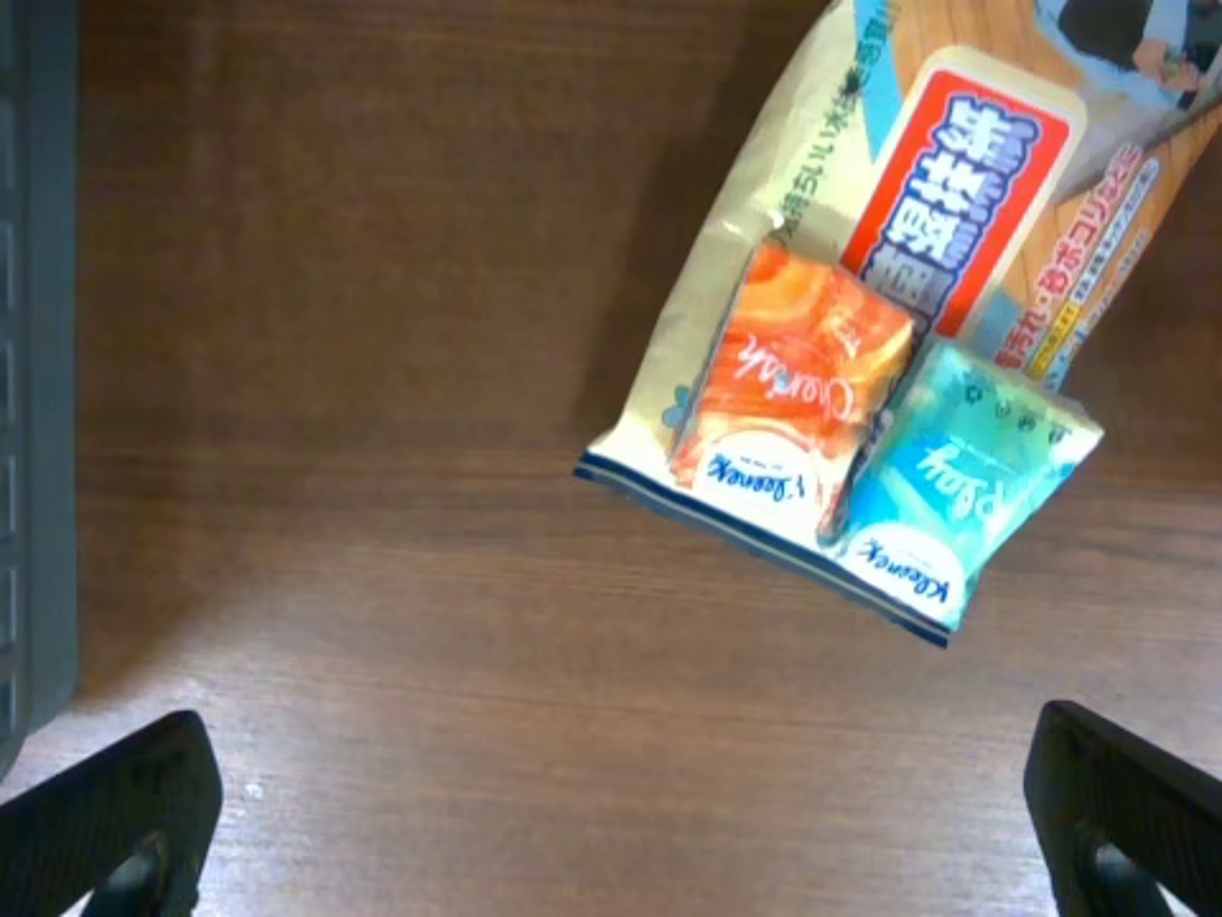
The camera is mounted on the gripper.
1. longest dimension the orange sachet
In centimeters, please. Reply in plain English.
Lengthwise, the orange sachet comes in at around 7.7 cm.
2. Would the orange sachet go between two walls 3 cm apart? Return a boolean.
false
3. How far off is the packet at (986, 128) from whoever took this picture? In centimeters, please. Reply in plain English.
From the lens, the packet at (986, 128) is about 24.1 cm away.
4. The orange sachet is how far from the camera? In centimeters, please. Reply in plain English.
From the viewpoint of this photo, the orange sachet is 24.1 cm away.
